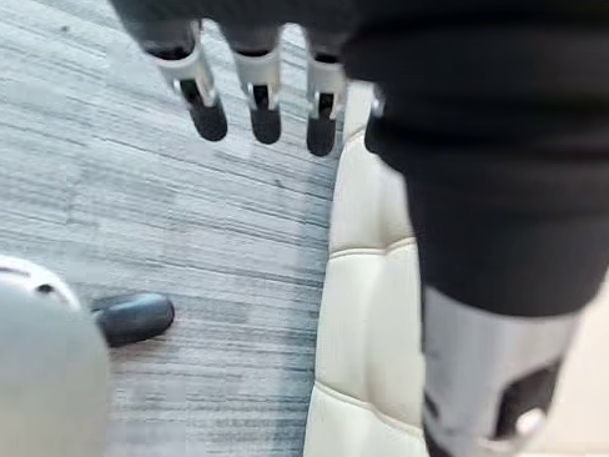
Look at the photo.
what depth is the spot at pixel 9,152 at
50.6 centimetres
what depth is the spot at pixel 160,366 at
53.5 centimetres
what depth is the spot at pixel 230,316 at
58.2 centimetres
what depth is the spot at pixel 124,427 at
50.6 centimetres
